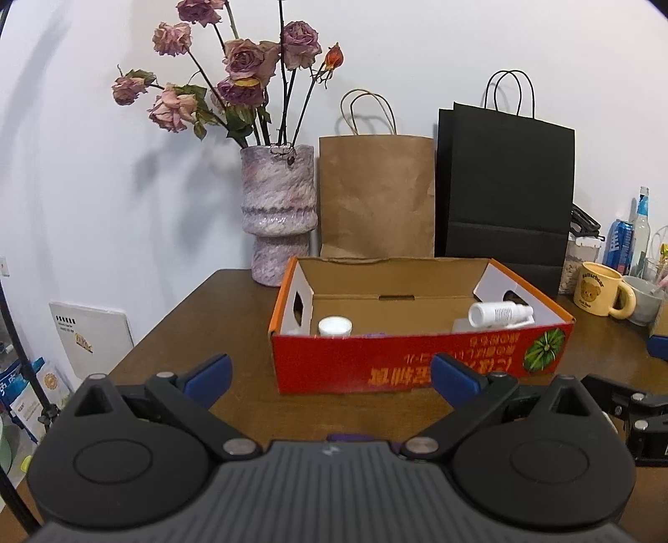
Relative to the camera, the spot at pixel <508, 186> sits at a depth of 0.445 m.
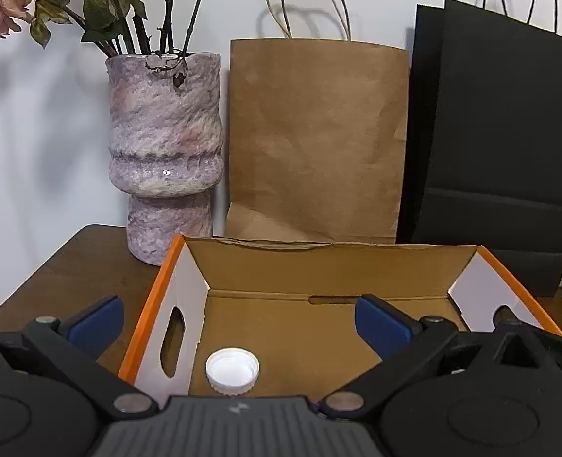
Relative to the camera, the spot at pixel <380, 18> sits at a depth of 0.379 m.
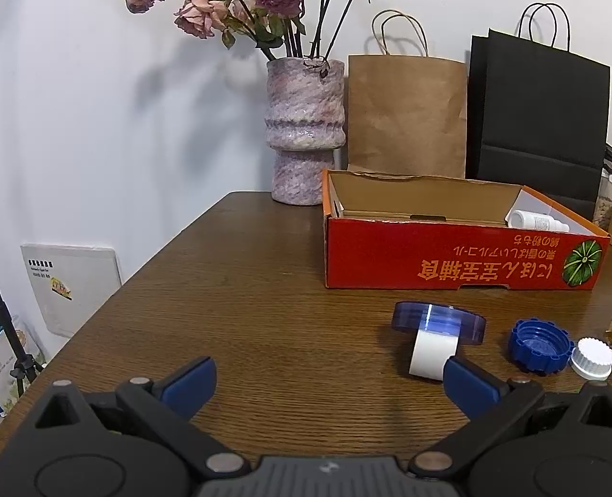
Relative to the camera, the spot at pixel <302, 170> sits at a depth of 0.560 m.
